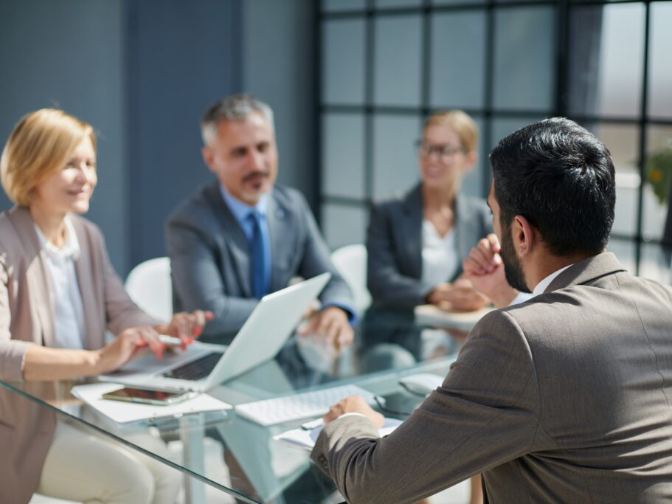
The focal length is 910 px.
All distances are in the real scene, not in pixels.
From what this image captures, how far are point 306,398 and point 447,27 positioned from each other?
3492 millimetres

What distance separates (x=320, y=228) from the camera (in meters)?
6.08

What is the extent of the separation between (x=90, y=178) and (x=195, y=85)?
3.12m

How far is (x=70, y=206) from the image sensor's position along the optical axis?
229 cm

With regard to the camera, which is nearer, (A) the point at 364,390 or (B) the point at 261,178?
(A) the point at 364,390

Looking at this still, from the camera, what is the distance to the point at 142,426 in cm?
193

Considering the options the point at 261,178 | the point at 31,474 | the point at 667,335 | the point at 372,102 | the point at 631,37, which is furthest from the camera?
the point at 372,102

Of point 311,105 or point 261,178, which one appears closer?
point 261,178

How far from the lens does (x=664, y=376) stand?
4.80 ft

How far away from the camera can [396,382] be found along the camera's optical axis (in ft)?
7.51

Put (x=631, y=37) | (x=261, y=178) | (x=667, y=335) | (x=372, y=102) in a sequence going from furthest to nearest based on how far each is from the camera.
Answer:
(x=372, y=102) → (x=631, y=37) → (x=261, y=178) → (x=667, y=335)

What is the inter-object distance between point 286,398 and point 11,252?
0.77m

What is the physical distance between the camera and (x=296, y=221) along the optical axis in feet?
10.2

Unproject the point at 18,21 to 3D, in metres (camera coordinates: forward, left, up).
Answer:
(4.60, 1.60, 1.16)

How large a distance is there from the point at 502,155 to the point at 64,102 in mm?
3769

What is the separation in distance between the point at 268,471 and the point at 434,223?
6.09 ft

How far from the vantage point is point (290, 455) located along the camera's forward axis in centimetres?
179

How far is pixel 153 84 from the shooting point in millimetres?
5132

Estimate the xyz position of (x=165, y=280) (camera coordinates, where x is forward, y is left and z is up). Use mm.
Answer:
(3268, 611, -103)

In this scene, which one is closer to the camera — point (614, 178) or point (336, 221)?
point (614, 178)

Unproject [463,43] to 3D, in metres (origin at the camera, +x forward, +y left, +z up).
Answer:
(5.07, -0.71, 1.16)

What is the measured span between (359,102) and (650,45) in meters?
2.03

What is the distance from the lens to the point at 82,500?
2.17 metres
